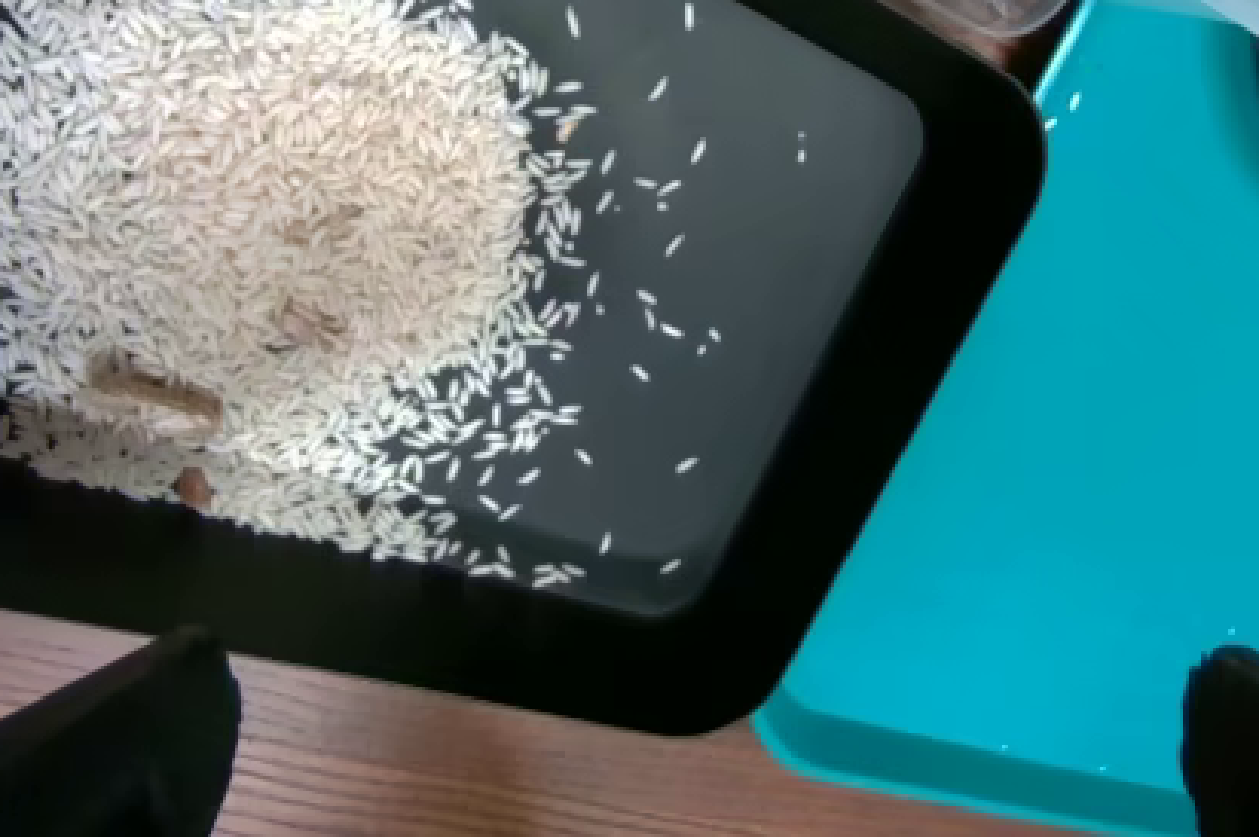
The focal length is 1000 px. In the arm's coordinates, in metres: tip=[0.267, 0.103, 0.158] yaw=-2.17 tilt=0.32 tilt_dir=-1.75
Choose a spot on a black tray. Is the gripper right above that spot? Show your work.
Black tray: at (838, 264)
Going straight down, the gripper lands at: (515, 258)
Gap right in the image ≈ 0.087 m
Gap up in the image ≈ -0.007 m
Image right, in the arm's axes = (cos(yaw), sin(yaw)) = (cos(-2.17), sin(-2.17)) = (-0.564, -0.826)
Image up, in the arm's axes = (-sin(yaw), cos(yaw)) = (0.826, -0.564)
Move = gap right · image right + gap up · image up = 0.087 · (-0.564, -0.826) + (-0.007) · (0.826, -0.564) = (-0.055, -0.068) m
Goal = tip + move = (0.267, 0.103) + (-0.055, -0.068) = (0.212, 0.035) m
Length of the move = √((-0.055)² + (-0.068)²) = 0.087 m
Lined up (within 0.02 m)? 0.087 ≥ 0.02, so no
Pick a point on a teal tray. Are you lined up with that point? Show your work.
Teal tray: at (1257, 432)
Going straight down, the gripper lands at: (515, 258)
Gap right in the image ≈ 0.250 m
Gap up in the image ≈ -0.077 m
Image right, in the arm's axes = (cos(yaw), sin(yaw)) = (cos(-2.17), sin(-2.17)) = (-0.564, -0.826)
Image up, in the arm's axes = (-sin(yaw), cos(yaw)) = (0.826, -0.564)
Move = gap right · image right + gap up · image up = 0.250 · (-0.564, -0.826) + (-0.077) · (0.826, -0.564) = (-0.205, -0.163) m
Goal = tip + move = (0.267, 0.103) + (-0.205, -0.163) = (0.062, -0.060) m
Length of the move = √((-0.205)² + (-0.163)²) = 0.262 m
Lined up (within 0.02 m)? 0.262 ≥ 0.02, so no
